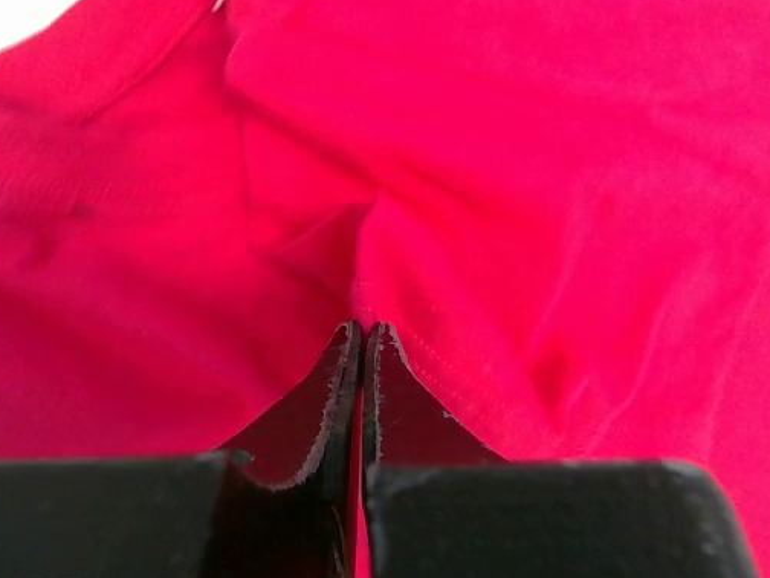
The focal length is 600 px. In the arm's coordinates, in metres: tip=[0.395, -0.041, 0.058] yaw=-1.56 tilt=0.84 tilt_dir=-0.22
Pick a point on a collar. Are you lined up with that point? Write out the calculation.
Collar: pixel (89, 29)
Spot straight below the gripper: (342, 307)
Gap right in the picture ≈ -0.072 m
Gap up in the picture ≈ 0.082 m
Picture right, in the arm's axes = (cos(yaw), sin(yaw)) = (cos(-1.56), sin(-1.56)) = (0.011, -1.000)
Picture up, in the arm's axes = (-sin(yaw), cos(yaw)) = (1.000, 0.011)
Move = gap right × picture right + gap up × picture up = -0.072 × (0.011, -1.000) + 0.082 × (1.000, 0.011) = (0.081, 0.073) m
Goal = tip + move = (0.395, -0.041) + (0.081, 0.073) = (0.476, 0.032) m
Length of the move = √(0.081² + 0.073²) = 0.109 m
Lined up (within 0.02 m)? 0.109 ≥ 0.02, so no
